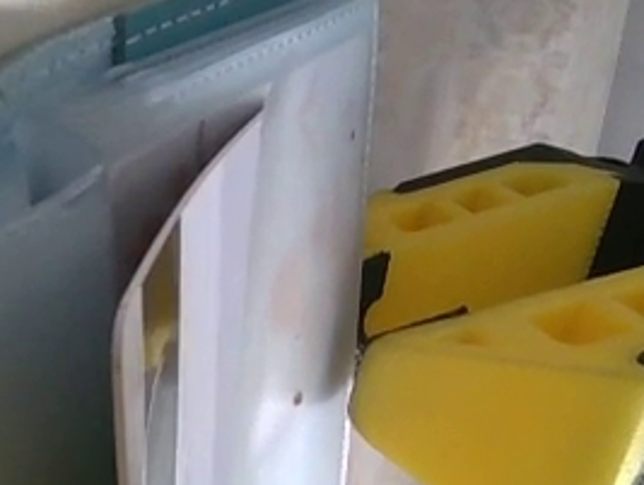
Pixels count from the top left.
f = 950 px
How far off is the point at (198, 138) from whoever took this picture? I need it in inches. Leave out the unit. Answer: 4
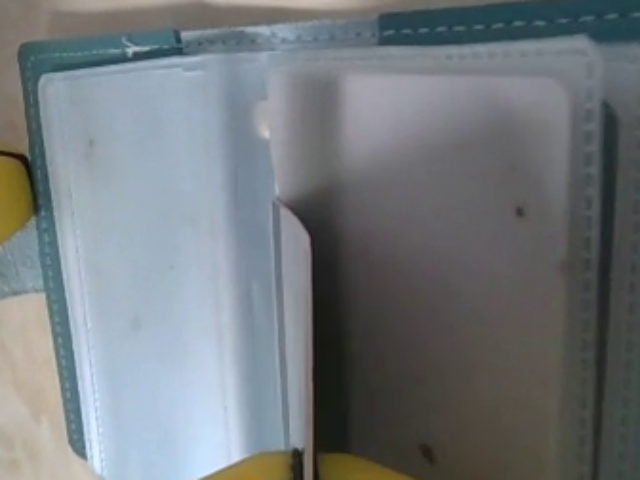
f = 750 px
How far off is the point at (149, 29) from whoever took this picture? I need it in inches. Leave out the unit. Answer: 6
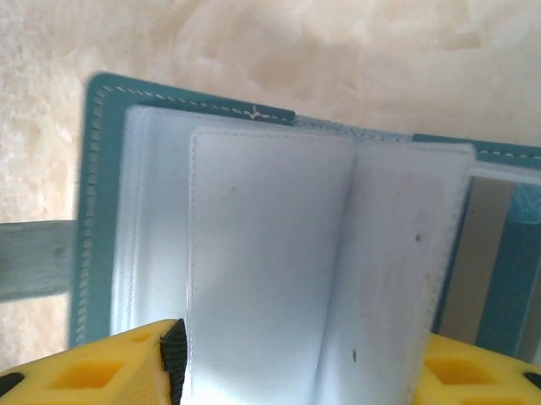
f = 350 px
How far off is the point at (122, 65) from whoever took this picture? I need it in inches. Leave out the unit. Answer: 8
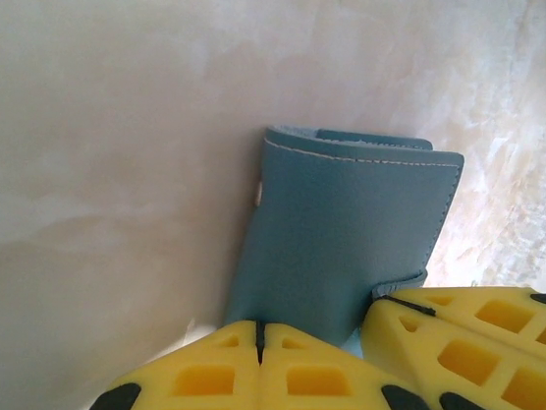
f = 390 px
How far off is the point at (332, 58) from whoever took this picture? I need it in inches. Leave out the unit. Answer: 4
